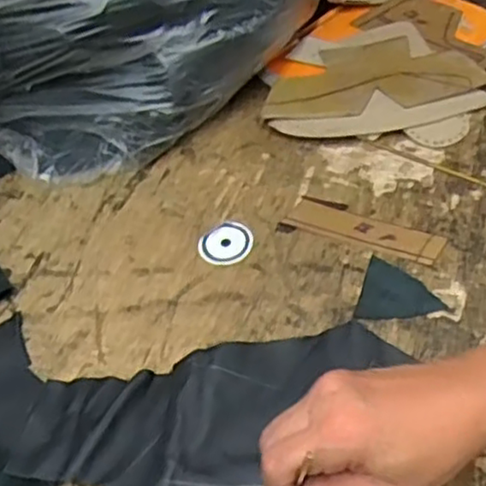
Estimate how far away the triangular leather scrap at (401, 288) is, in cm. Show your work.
Endpoints: (355, 308), (448, 308)
Actual span ≈ 6.2 cm
Span in the image = 448 - 355 = 93 px
Focal length ≈ 670 px
Distance from the camera = focal length × actual span / span in the image = 670 × 6.2 / 93 = 44.7 cm
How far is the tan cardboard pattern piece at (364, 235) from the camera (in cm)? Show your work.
Endpoints: (292, 208), (442, 251)
Actual span ≈ 11.4 cm
Span in the image = √((442 - 292)² + (251 - 208)²) = 156 px
Distance from the camera = focal length × actual span / span in the image = 670 × 11.4 / 156 = 49.0 cm
